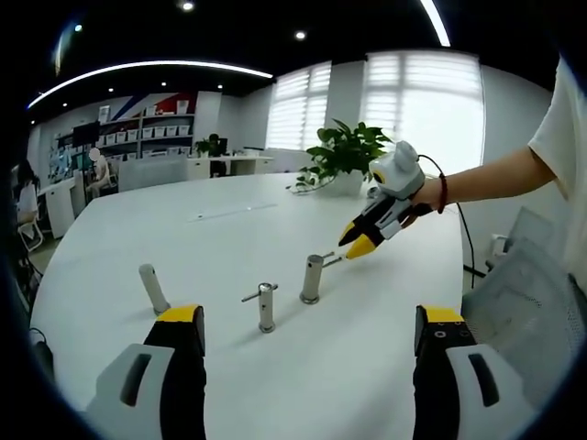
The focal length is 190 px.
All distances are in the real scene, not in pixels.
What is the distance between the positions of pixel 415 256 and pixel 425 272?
70mm

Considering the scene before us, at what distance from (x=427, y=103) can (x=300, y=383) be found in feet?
8.887

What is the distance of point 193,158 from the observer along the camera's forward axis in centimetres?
284.5

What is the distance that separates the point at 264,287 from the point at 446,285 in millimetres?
330

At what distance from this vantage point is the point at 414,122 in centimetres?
190.6

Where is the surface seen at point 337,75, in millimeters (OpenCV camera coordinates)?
(502, -2386, 2433)

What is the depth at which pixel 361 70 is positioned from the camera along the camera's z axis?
2.133 metres

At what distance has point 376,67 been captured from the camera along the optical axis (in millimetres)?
2002

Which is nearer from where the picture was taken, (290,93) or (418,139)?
(418,139)

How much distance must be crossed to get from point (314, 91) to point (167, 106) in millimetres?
3707

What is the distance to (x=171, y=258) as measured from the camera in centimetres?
27.8

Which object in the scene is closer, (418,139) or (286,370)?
(286,370)

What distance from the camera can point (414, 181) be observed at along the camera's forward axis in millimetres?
254

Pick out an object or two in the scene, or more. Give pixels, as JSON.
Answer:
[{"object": "bead bracelet", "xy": [443, 189]}]

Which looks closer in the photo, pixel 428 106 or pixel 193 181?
pixel 193 181

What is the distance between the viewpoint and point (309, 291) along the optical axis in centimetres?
23.6

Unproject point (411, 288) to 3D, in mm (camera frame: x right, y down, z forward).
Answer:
(176, 109, 280)

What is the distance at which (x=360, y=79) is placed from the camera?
2.193 metres
